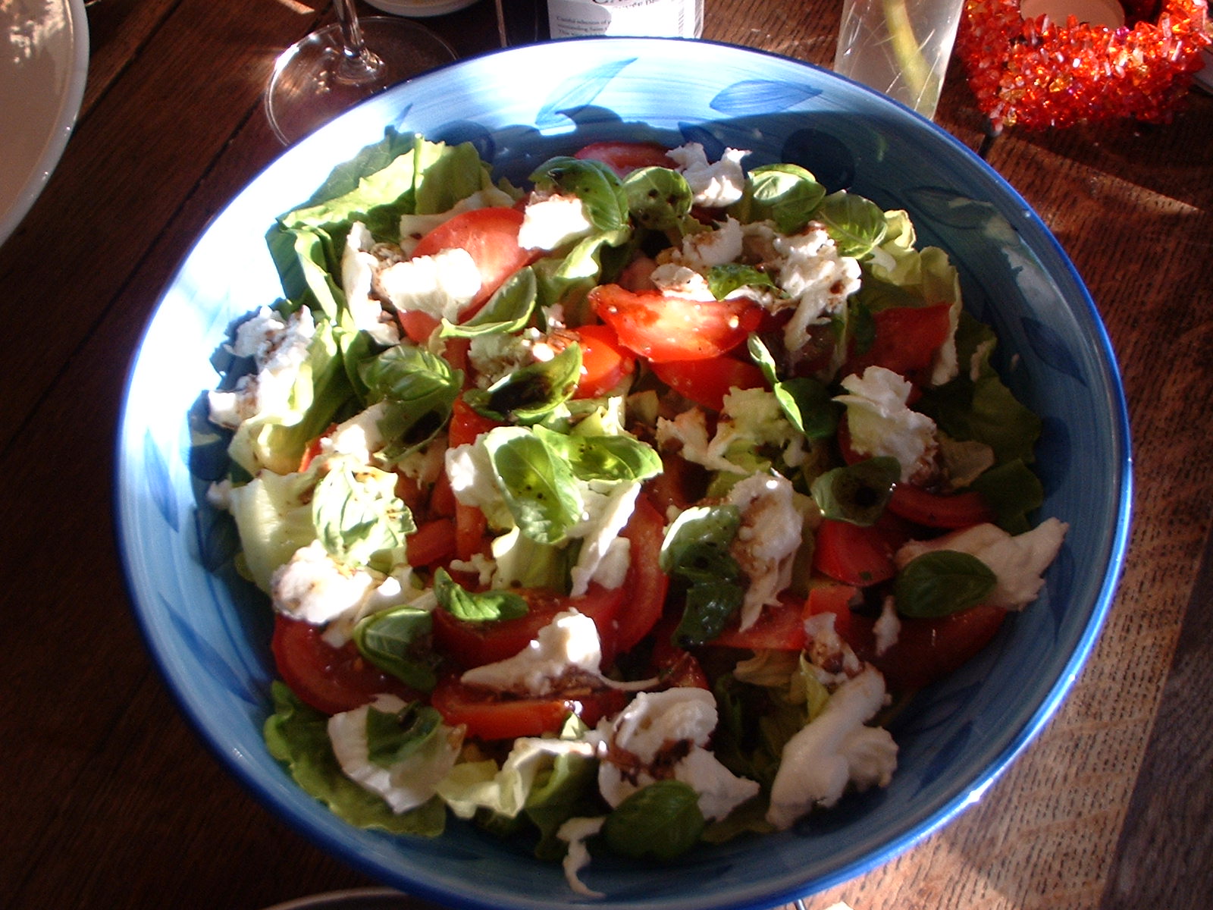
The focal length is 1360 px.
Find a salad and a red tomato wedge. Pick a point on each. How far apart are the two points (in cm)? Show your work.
Salad: at (614, 491), depth: about 41.8 cm
Red tomato wedge: at (525, 628), depth: about 40.3 cm
Gap across the image: about 4.8 cm
Depth gap = 41.8 - 40.3 = 1.5 cm
Straight-line distance = sqrt(gap across the image^2 + depth gap^2) = sqrt(4.8^2 + 1.5^2) = 5.0 cm
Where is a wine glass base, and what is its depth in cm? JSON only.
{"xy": [329, 74], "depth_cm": 56.2}
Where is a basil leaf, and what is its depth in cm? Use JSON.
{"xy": [603, 455], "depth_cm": 41.8}
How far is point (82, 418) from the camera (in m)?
0.49
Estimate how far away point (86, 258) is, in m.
0.52
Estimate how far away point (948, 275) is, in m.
0.45
